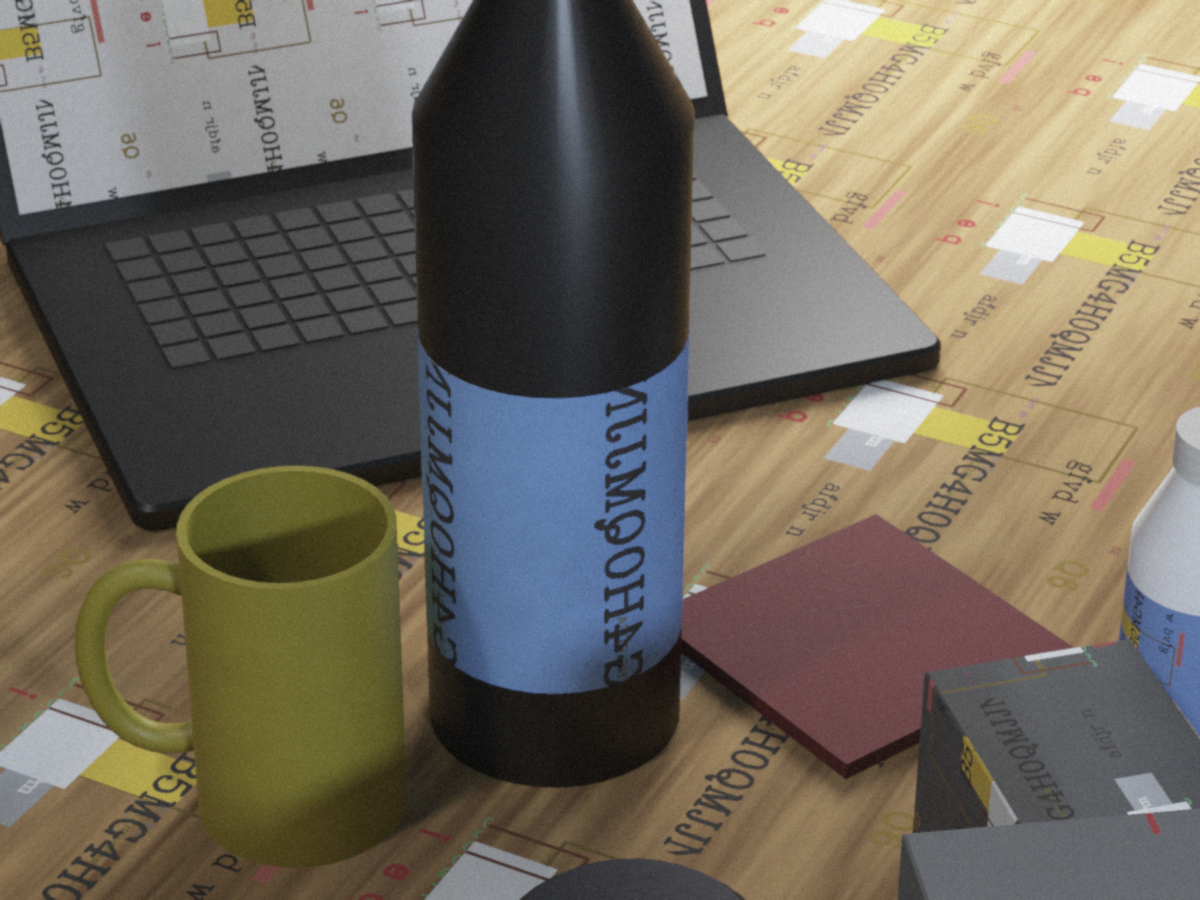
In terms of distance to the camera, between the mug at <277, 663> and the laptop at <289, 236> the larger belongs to the laptop.
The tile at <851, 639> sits 1122 millimetres from the camera.
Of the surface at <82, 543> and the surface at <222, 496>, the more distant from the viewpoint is the surface at <82, 543>.
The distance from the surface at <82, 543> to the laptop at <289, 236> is 227 millimetres.
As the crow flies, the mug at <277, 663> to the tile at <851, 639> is 238 millimetres.
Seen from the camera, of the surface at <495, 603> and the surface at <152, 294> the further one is the surface at <152, 294>.
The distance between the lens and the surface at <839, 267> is 1341 millimetres.
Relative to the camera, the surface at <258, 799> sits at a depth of 1011 millimetres.
